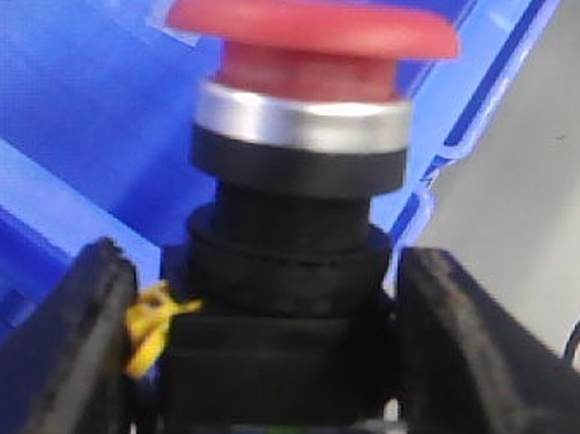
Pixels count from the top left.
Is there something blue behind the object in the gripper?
Yes, there is a blue plastic bin or crate behind it.
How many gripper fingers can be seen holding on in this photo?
Two fingers.
quick q: the surface at x=496, y=417 farther from cam than the surface at x=565, y=83?
No
Say the depth of the red button located at x=310, y=35. Report lengths in centimetres. Just the number.
9.8
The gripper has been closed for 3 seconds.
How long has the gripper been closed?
The gripper has been closed for 3 seconds.
Looking at this photo, what's the depth of the surface at x=76, y=381 (centimetres)? Just the number.
8.6
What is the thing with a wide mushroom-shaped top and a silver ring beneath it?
An emergency stop button.
